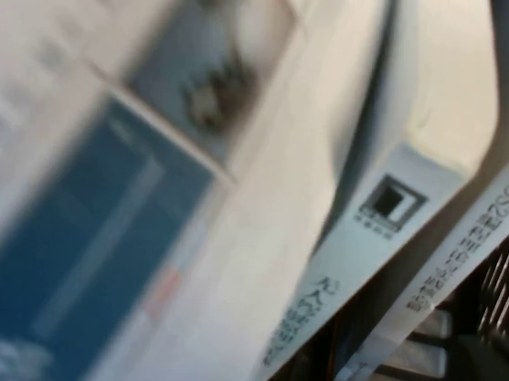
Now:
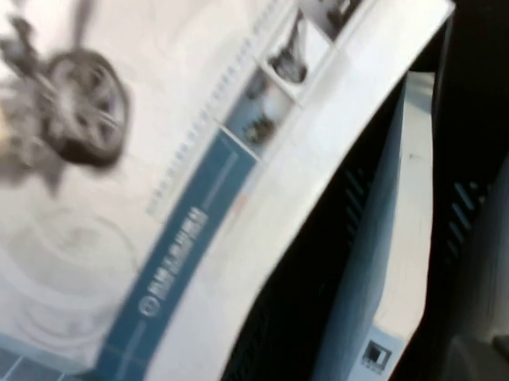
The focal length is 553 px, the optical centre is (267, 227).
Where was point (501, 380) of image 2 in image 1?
on the gripper
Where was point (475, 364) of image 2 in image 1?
on the gripper
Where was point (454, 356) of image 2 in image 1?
on the gripper
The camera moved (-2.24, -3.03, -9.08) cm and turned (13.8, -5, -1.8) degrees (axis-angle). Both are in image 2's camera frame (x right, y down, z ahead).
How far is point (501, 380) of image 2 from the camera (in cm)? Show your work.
In image 1: it moves with the camera, so can't triangulate
Estimated depth ≈ 9.4 cm
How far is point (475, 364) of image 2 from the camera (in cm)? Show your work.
In image 1: it moves with the camera, so can't triangulate
Estimated depth ≈ 10.1 cm
